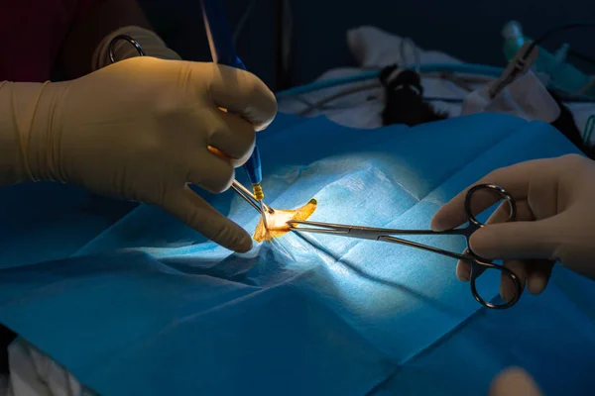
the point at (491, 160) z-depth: 0.65 m.
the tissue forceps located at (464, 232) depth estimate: 0.50 m.
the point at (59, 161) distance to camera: 0.52 m.
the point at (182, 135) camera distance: 0.51 m.
